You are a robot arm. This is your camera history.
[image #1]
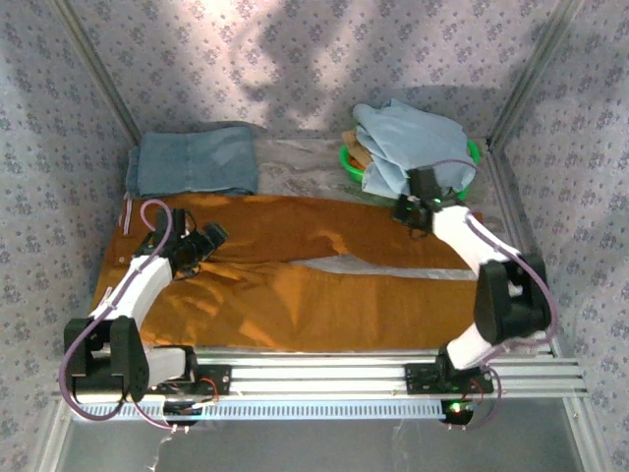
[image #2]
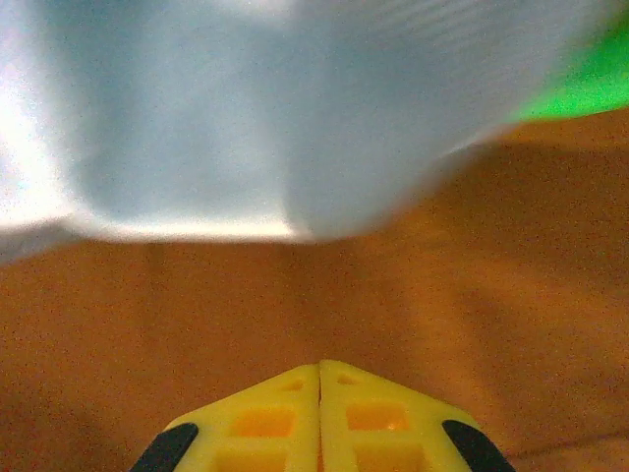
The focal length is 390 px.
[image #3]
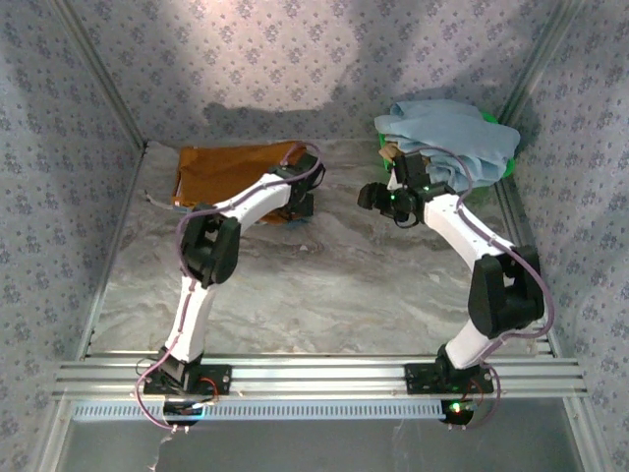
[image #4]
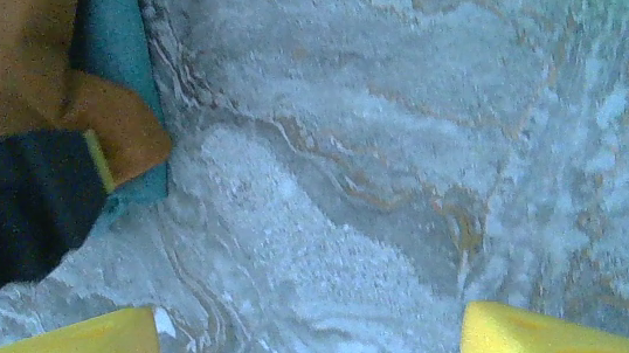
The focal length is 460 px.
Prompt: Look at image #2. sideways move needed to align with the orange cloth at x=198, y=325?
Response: 7 centimetres left, roughly.

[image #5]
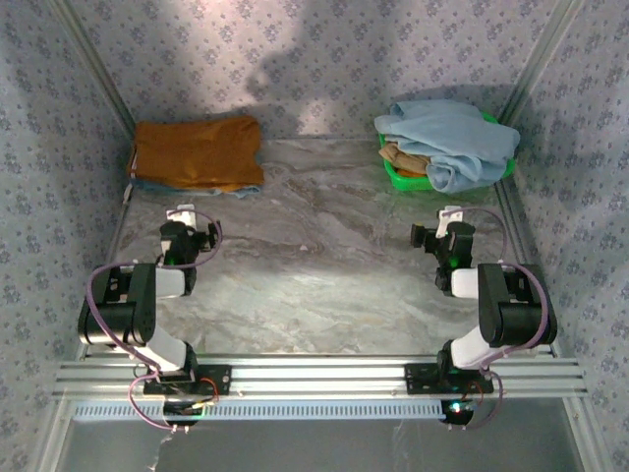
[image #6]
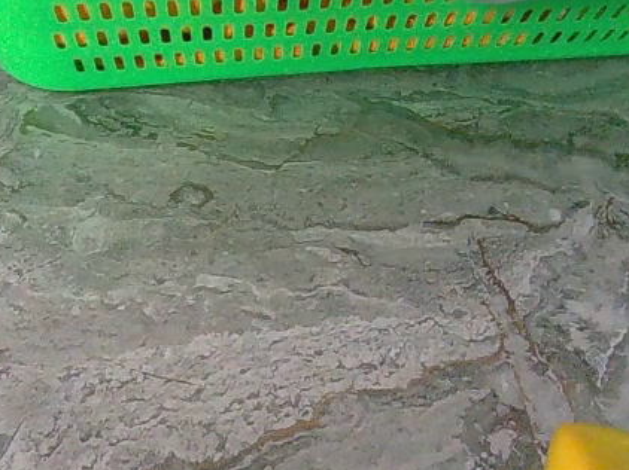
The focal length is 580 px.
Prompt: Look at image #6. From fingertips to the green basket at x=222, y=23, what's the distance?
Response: About 15 centimetres from the green basket at x=222, y=23.

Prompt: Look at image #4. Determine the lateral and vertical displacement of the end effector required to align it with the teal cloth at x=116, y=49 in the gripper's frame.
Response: Needs 12 centimetres left and 1 centimetre up to point at the teal cloth at x=116, y=49.

